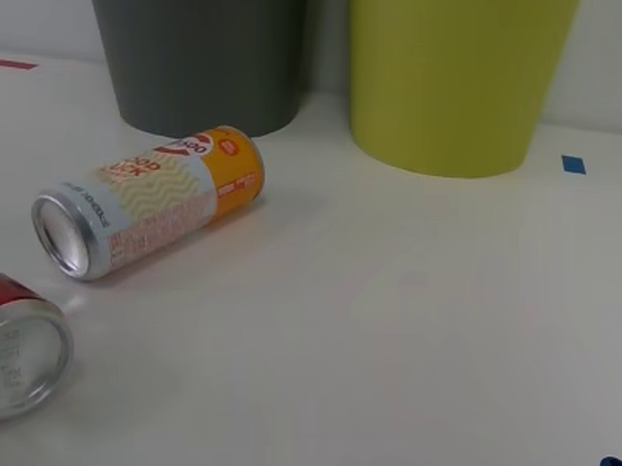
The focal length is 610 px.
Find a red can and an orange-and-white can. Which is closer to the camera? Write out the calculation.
Red can: pixel (35, 343), depth ≈ 24.4 cm
Orange-and-white can: pixel (116, 215), depth ≈ 31.3 cm
Depths: 24.4 < 31.3
Closer to the camera: red can
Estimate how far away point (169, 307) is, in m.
0.322
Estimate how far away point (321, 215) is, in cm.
41.9
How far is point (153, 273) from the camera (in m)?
0.345
